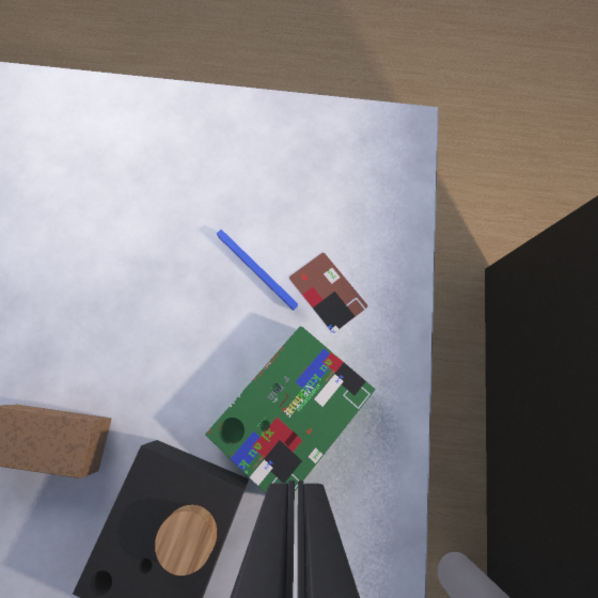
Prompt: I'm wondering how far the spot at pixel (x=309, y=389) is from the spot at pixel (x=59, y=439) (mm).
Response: 250 millimeters

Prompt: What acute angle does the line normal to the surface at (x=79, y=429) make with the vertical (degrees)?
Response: 0°

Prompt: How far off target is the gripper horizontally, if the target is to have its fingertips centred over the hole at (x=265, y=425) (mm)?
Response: 30 millimeters

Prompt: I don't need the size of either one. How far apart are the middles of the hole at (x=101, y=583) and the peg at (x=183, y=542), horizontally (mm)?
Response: 85 millimeters

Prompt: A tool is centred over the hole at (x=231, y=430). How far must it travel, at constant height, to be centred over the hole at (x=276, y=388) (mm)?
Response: 61 millimeters

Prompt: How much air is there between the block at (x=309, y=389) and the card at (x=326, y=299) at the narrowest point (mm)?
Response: 22 millimeters

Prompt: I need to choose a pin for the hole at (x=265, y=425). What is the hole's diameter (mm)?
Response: 11 millimeters

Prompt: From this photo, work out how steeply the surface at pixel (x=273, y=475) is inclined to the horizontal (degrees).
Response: 0°

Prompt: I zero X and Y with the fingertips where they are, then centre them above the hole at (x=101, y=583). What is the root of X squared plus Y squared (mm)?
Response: 215 millimeters

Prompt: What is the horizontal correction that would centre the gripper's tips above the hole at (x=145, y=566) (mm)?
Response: 178 millimeters

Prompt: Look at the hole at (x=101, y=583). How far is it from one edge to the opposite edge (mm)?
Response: 20 millimeters

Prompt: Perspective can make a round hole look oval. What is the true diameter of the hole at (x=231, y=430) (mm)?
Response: 26 millimeters

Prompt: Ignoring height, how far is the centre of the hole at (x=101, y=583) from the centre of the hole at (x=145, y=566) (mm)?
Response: 40 millimeters

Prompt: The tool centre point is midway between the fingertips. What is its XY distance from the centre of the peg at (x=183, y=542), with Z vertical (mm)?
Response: 133 millimeters

